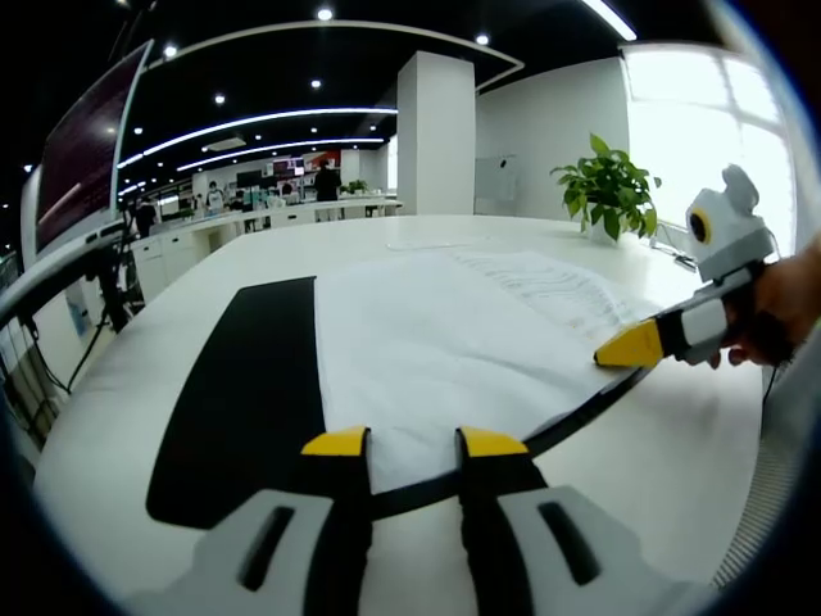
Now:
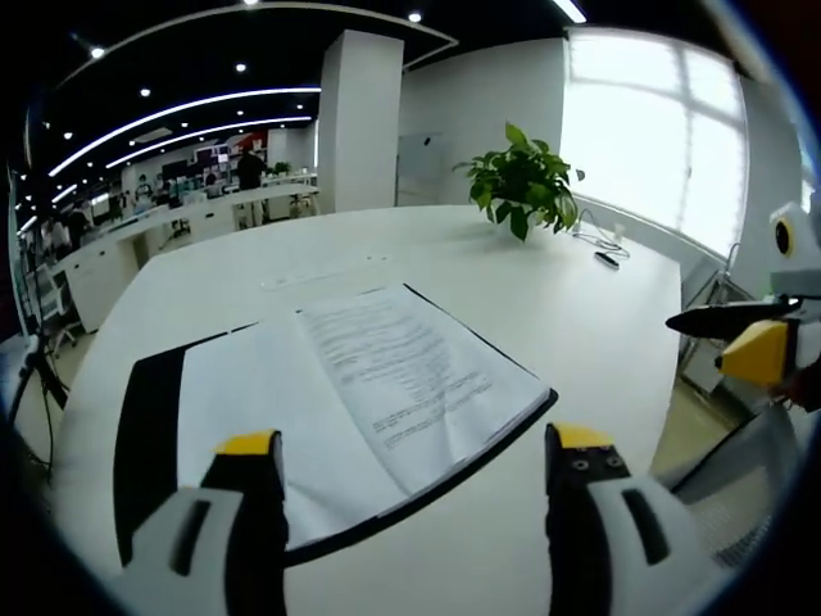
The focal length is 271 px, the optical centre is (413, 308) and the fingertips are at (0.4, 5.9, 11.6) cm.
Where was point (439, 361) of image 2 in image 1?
[596, 291]
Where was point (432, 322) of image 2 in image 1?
[575, 272]
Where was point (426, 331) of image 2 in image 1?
[573, 276]
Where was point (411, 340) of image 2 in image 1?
[565, 279]
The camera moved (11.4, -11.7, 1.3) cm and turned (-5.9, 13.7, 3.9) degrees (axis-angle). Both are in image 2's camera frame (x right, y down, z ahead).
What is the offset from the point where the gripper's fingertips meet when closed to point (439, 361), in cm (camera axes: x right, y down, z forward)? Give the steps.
Same point in image 1: (596, 291)
Lens distortion: large, but it has little effect on this depth
Corrected for the turn = (596, 291) rotated by (5.9, -13.7, -3.9) degrees = (513, 257)
Parallax in y = 257 − 361 = -104 px
Pixels from centre = 257 − 308 = -51 px
Depth = (focal length × move down − pixels from centre × move ahead) ÷ parallax = (271 × (-11.7) − (-51) × 1.3) ÷ (-104) = (-3170.7 − (-66.3)) ÷ (-104) = -3104.4 ÷ (-104) = 29.9 cm
Right of the camera ≈ 2.9 cm
Down from the camera ≈ 6.0 cm
From the fingertips = (right, down, depth) − fingertips = (2.9, 6.0, 29.9) − (0.4, 5.9, 11.6) = (2.5, 0.1, 18.3) cm
Would closing now pinch that exact spot? no
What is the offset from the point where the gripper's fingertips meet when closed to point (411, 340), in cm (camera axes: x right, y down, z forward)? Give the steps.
Same point in image 1: (565, 279)
Lens distortion: large, but it has little effect on this depth
Corrected for the turn = (565, 279) rotated by (5.9, -13.7, -3.9) degrees = (487, 247)
Parallax in y = 247 − 340 = -93 px
Pixels from centre = 247 − 308 = -61 px
Depth = (focal length × move down − pixels from centre × move ahead) ÷ parallax = (271 × (-11.7) − (-61) × 1.3) ÷ (-93) = (-3170.7 − (-79.3)) ÷ (-93) = -3091.4 ÷ (-93) = 33.2 cm
Right of the camera = (x − centre x) × depth ÷ focal length = (411 − 413) × 33.2 ÷ 271 = -0.2 cm
Down from the camera = (y − centre y) × depth ÷ focal length = (340 − 308) × 33.2 ÷ 271 = 3.9 cm
From the fingertips = (right, down, depth) − fingertips = (-0.2, 3.9, 33.2) − (0.4, 5.9, 11.6) = (-0.6, -2.0, 21.6) cm
Would closing now pinch that exact spot? no
